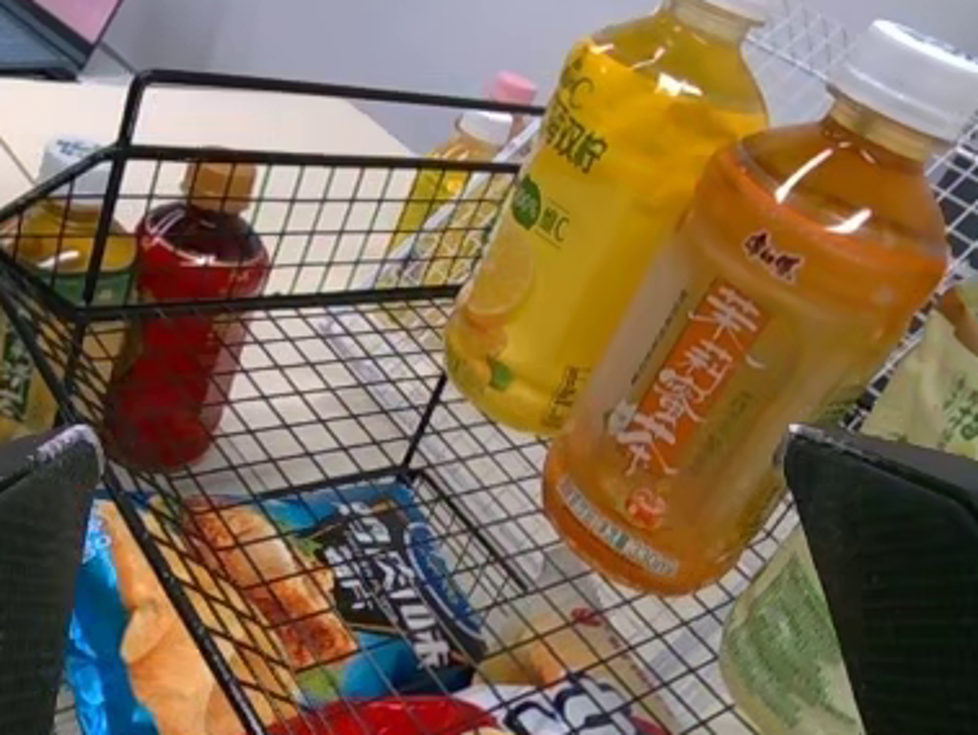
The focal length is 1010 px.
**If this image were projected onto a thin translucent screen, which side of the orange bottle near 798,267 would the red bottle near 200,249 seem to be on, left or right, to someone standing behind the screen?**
right

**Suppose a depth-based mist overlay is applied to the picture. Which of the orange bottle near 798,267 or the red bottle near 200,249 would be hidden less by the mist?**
the orange bottle

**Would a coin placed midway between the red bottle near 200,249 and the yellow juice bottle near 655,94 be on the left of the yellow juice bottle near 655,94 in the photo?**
yes

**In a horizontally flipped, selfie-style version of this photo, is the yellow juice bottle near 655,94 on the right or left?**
left

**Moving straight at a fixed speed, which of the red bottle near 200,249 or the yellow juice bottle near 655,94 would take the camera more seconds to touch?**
the red bottle

